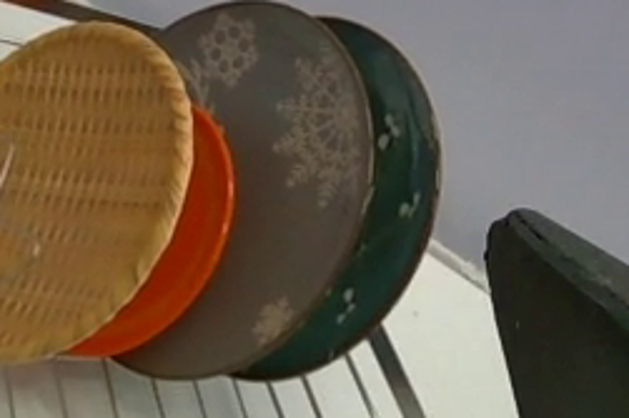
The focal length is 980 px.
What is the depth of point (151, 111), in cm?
46.6
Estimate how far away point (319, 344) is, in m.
0.494
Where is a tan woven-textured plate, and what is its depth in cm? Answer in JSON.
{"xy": [58, 171], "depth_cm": 48.7}
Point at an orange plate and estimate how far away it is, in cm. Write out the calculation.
Pixel: (186, 266)
Endpoints: (121, 351), (227, 143)
Size in pixels = sqrt((227 - 121)**2 + (351 - 143)**2) = 233 px
Real size ~ 11.7 cm
Distance from the camera = focal length * real size / size in pixels = 980 * 11.7 / 233 = 49.2 cm
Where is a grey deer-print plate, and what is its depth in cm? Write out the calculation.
Pixel: (264, 66)
Endpoints: (233, 371), (278, 6)
Size in pixels = sqrt((278 - 233)**2 + (371 - 6)**2) = 368 px
Real size ~ 19.6 cm
Distance from the camera = focal length * real size / size in pixels = 980 * 19.6 / 368 = 52.2 cm
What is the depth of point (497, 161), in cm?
84.8
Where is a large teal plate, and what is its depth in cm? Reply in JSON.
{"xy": [404, 203], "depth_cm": 48.5}
